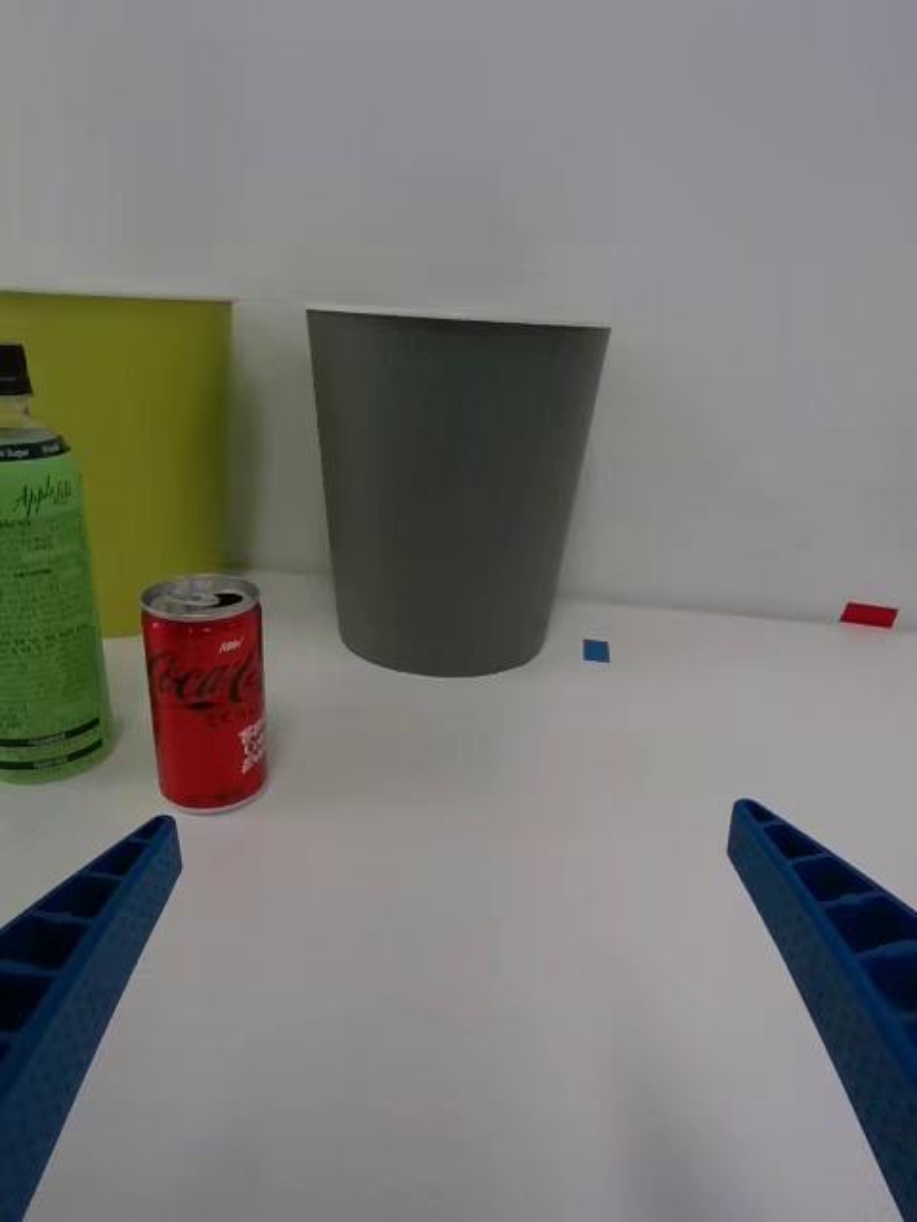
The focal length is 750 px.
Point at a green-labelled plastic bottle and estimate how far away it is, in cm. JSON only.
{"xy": [42, 611], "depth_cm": 34.2}
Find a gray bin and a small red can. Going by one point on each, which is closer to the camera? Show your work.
Gray bin: pixel (459, 497), depth ≈ 45.8 cm
Small red can: pixel (205, 694), depth ≈ 33.2 cm
Depths: 33.2 < 45.8
Closer to the camera: small red can
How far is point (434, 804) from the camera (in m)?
0.381
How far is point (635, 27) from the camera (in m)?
0.506
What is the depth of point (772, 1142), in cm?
23.2
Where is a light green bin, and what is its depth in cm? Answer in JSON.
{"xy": [134, 442], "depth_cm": 48.8}
